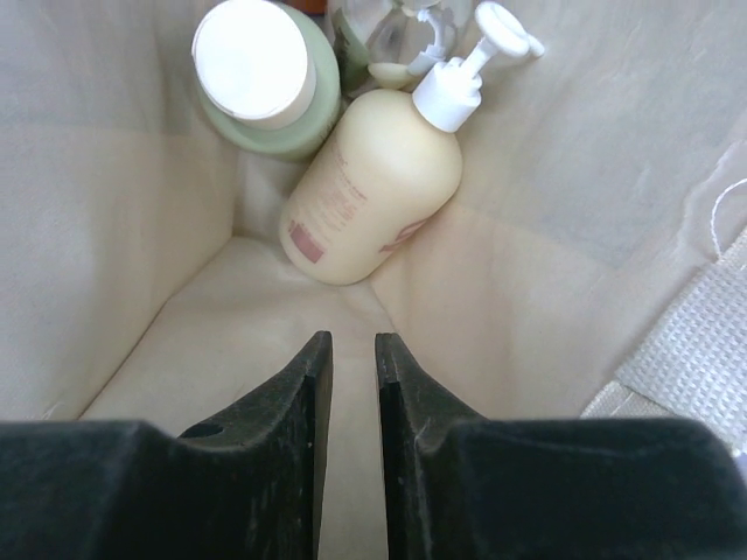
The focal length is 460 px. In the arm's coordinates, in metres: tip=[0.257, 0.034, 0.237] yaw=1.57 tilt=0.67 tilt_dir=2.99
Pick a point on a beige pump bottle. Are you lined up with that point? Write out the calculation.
Beige pump bottle: pixel (385, 172)
Where the gripper would land if it went straight down: (332, 259)
Error right in the picture: about 0.027 m
Error up in the picture: about 0.054 m
Picture right, in the arm's axes = (cos(yaw), sin(yaw)) = (cos(1.57), sin(1.57)) = (0.001, 1.000)
Picture up, in the arm's axes = (-sin(yaw), cos(yaw)) = (-1.000, 0.001)
Move = error right * picture right + error up * picture up = 0.027 * (0.001, 1.000) + 0.054 * (-1.000, 0.001) = (-0.054, 0.027) m
Target = tip + move = (0.257, 0.034) + (-0.054, 0.027) = (0.203, 0.061) m
Length of the move = sqrt((-0.054)^2 + 0.027^2) = 0.060 m
Lined up (within 0.02 m)? 0.060 >= 0.02, so no
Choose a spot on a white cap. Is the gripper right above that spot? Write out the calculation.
White cap: pixel (250, 53)
Where the gripper would land if it went straight down: (332, 259)
Error right in the picture: about -0.036 m
Error up in the picture: about 0.101 m
Picture right, in the arm's axes = (cos(yaw), sin(yaw)) = (cos(1.57), sin(1.57)) = (0.001, 1.000)
Picture up, in the arm's axes = (-sin(yaw), cos(yaw)) = (-1.000, 0.001)
Move = error right * picture right + error up * picture up = -0.036 * (0.001, 1.000) + 0.101 * (-1.000, 0.001) = (-0.101, -0.036) m
Target = tip + move = (0.257, 0.034) + (-0.101, -0.036) = (0.156, -0.002) m
Length of the move = sqrt((-0.101)^2 + (-0.036)^2) = 0.107 m
Lined up (within 0.02 m)? 0.107 >= 0.02, so no
